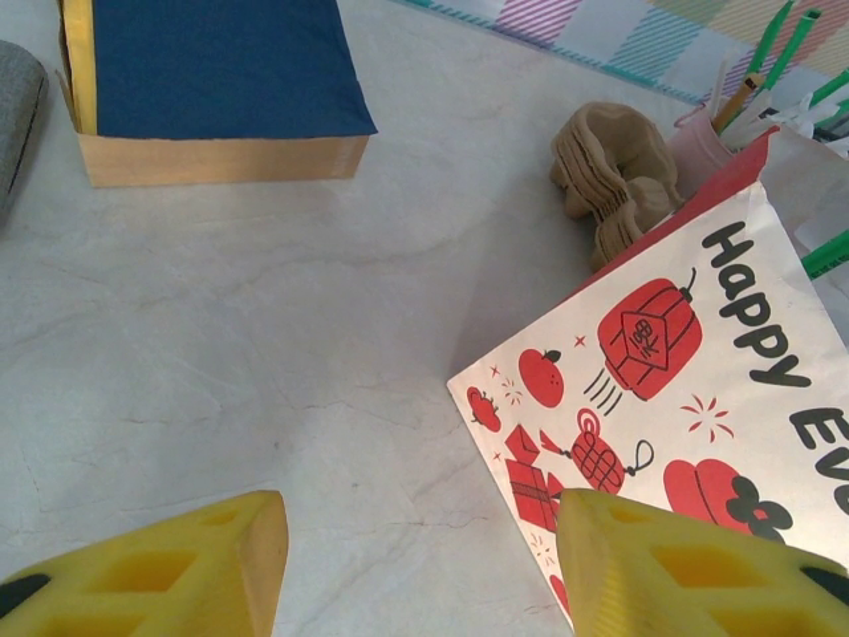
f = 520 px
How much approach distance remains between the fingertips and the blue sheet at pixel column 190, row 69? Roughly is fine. Roughly 38 centimetres.
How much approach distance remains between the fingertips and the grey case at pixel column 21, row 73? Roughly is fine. Roughly 32 centimetres.
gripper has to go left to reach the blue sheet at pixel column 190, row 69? Yes.
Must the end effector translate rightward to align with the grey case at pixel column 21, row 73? No.
